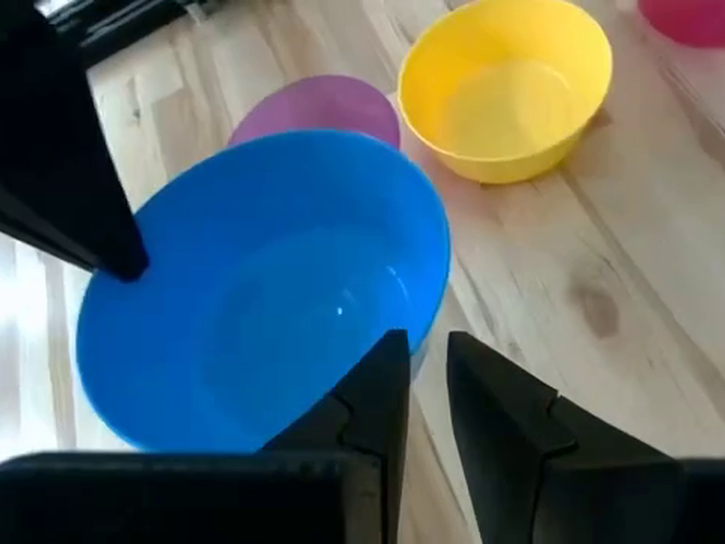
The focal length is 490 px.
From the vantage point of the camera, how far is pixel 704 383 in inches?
9.00

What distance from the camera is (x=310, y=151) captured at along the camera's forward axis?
179 mm

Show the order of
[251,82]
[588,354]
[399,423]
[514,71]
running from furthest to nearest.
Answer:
[251,82] → [514,71] → [588,354] → [399,423]

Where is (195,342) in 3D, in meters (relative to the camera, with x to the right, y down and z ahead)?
(-0.061, 0.026, 0.182)

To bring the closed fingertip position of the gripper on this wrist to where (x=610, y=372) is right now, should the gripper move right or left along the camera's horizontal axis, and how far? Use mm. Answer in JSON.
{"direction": "right", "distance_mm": 112}

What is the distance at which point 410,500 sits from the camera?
25.3 cm

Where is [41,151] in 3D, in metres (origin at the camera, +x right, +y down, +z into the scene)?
(-0.090, -0.034, 0.141)

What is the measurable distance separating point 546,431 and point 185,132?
414 mm

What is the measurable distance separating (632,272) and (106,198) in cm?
25.0

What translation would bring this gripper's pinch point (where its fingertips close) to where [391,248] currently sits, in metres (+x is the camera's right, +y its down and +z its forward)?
(-0.005, -0.029, 0.068)

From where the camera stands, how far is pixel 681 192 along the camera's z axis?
0.266m

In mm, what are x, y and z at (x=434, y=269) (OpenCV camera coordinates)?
(22, -1, 146)

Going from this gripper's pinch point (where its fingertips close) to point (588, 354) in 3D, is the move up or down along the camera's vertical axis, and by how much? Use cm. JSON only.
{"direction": "down", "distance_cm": 2.3}

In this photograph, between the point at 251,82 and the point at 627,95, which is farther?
the point at 251,82

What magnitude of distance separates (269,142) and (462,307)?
0.153 metres

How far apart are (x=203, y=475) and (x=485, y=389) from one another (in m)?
0.052

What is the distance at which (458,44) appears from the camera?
32.2cm

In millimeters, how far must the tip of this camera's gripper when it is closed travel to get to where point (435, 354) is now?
173

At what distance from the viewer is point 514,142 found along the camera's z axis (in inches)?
12.15

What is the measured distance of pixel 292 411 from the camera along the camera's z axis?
0.518ft

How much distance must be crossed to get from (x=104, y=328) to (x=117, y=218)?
3.6 centimetres

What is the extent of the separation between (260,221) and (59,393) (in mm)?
259

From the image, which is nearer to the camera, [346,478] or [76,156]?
[346,478]

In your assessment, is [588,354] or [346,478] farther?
[588,354]

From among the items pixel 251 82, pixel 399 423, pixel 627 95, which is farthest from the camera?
pixel 251 82

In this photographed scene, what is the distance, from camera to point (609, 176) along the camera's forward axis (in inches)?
11.14

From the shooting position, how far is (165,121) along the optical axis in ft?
1.401
